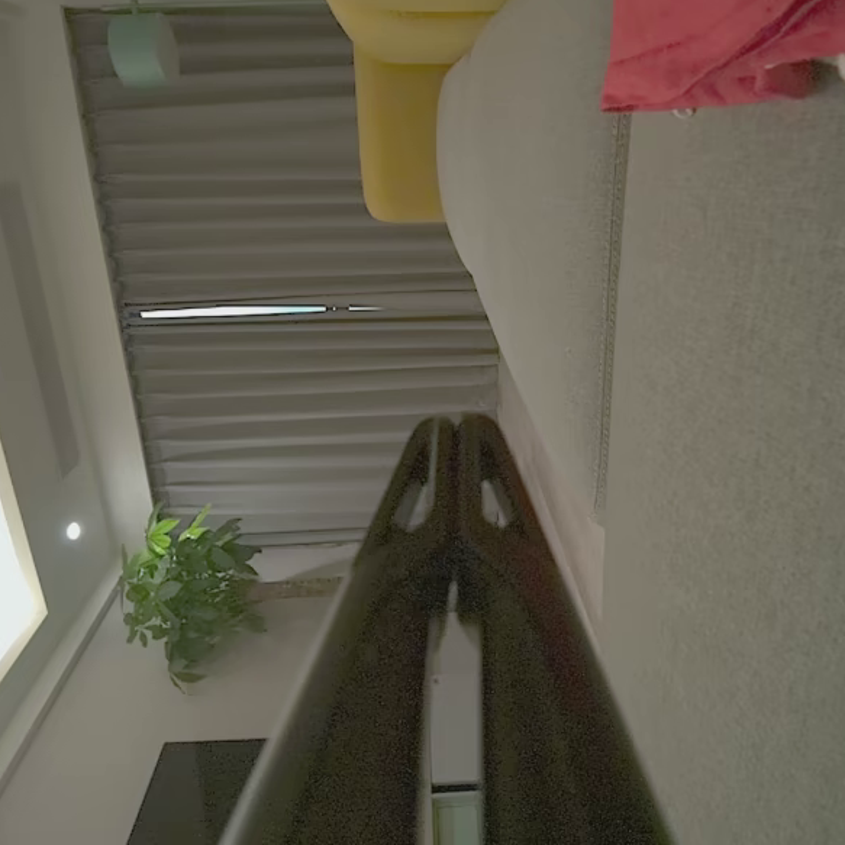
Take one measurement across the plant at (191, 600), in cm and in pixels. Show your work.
Actual size ≈ 70.9 cm
Endpoints: (184, 528), (199, 679)
Apparent size = √((199 - 184)² + (679 - 528)²) = 152 px
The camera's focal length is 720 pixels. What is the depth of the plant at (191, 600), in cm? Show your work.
Depth = focal length × actual size / apparent size = 720 × 70.9 / 152 = 335.8 cm
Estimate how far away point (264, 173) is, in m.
3.501
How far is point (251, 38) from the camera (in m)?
3.287
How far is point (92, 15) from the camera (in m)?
3.222
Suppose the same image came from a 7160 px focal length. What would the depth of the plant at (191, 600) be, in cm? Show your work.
Depth = focal length × actual size / apparent size = 7160 × 70.9 / 152 = 3339.8 cm
